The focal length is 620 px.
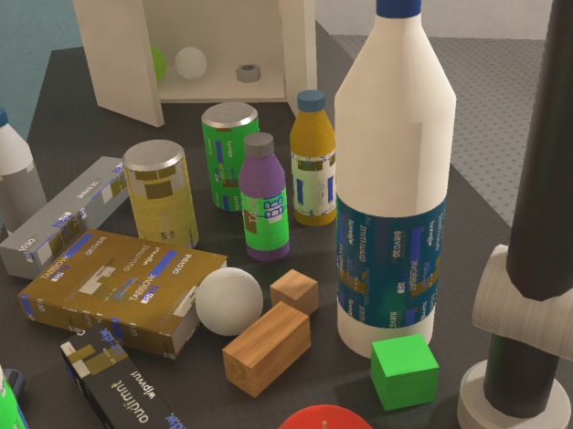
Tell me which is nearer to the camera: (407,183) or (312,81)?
(407,183)

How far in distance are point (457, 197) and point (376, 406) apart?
1.108 feet

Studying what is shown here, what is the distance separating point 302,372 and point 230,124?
11.57 inches

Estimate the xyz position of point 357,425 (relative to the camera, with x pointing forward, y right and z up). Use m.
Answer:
(0.417, 0.047, -0.141)

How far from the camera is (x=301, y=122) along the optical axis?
2.208 feet

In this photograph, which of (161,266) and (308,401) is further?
(161,266)

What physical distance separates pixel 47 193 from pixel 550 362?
0.66m

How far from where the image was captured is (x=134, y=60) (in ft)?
3.06

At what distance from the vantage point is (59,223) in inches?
27.40

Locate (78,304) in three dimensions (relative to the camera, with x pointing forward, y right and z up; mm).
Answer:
(594, -201, -87)

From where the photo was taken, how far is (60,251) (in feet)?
2.28

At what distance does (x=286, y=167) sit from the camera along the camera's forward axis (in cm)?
85.4

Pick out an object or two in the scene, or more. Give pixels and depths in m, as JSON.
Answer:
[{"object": "can", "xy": [228, 150], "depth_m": 0.714}, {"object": "block", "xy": [296, 292], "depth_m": 0.589}]

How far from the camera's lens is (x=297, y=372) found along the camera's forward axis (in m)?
0.55

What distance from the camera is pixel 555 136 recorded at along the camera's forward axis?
0.34 m

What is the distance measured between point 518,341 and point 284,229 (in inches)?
12.02

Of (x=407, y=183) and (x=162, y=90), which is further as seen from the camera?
(x=162, y=90)

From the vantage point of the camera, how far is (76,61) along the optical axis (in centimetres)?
126.9
